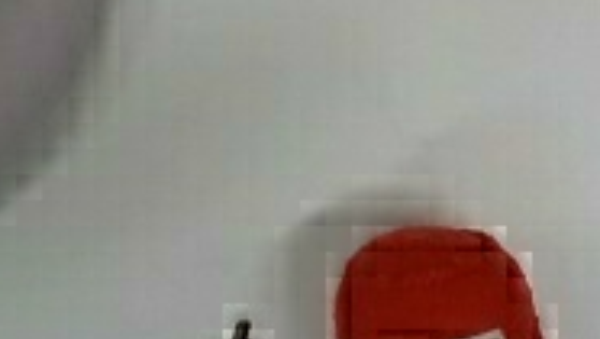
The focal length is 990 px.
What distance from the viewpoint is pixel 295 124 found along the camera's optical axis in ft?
1.083

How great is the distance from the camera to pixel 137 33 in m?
0.332

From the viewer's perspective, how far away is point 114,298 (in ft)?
1.080

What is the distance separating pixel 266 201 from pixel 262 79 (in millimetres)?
41

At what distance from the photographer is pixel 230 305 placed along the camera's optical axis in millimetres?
328

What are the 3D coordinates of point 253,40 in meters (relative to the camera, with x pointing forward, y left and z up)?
(0.331, 0.016, 0.043)

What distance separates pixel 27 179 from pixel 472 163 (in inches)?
5.85

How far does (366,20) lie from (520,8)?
5.1 cm

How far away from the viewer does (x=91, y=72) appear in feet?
1.088

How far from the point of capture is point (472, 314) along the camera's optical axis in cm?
30.1

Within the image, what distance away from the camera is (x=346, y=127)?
32.9 centimetres

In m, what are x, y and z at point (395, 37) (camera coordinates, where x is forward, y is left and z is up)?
(0.330, -0.031, 0.044)

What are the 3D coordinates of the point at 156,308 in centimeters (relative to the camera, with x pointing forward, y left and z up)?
(32.8, 4.8, -4.6)

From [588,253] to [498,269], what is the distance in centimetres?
3.9

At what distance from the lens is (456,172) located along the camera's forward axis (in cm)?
32.7

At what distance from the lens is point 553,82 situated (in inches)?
12.91

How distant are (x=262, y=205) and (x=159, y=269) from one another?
0.041 metres

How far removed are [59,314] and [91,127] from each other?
0.208 ft
